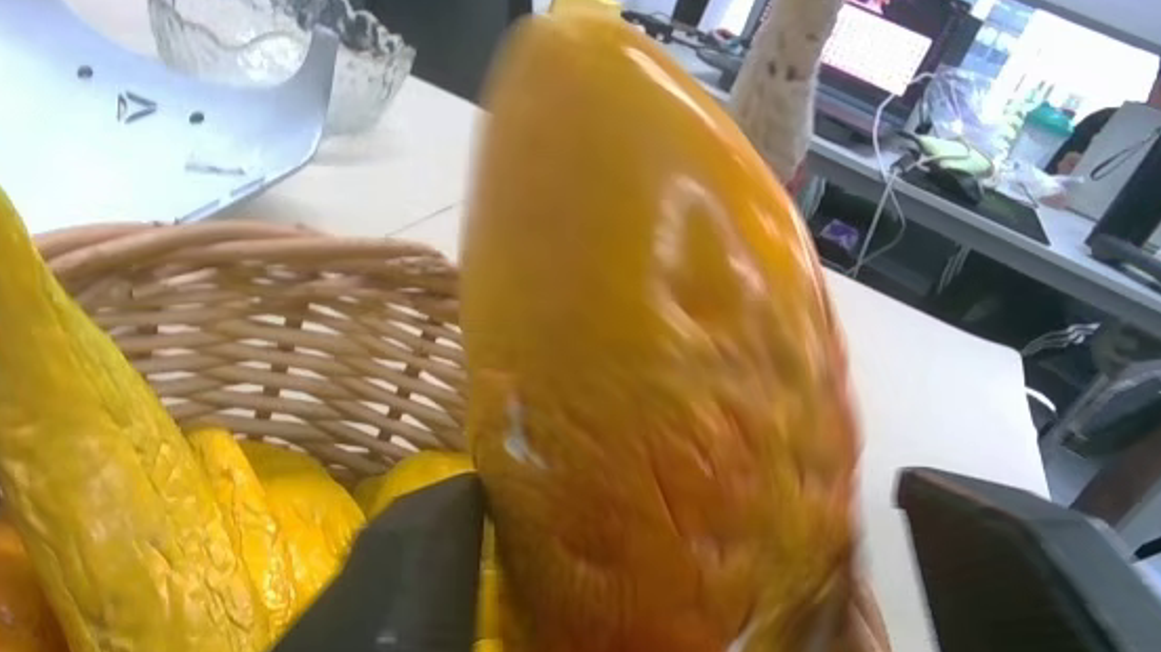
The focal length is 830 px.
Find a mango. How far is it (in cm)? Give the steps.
Pixel: (659, 478)
Edge pixels: (490, 504), (861, 438)
Apparent size = sqrt((861 - 490)**2 + (504 - 438)**2) = 377 px
Real size ~ 4.0 cm
Distance = focal length * real size / apparent size = 830 * 4.0 / 377 = 8.8 cm
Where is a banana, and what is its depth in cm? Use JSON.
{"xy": [89, 520], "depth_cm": 15.0}
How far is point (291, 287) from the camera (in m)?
0.216
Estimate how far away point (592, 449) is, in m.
0.082
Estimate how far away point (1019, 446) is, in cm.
54.6
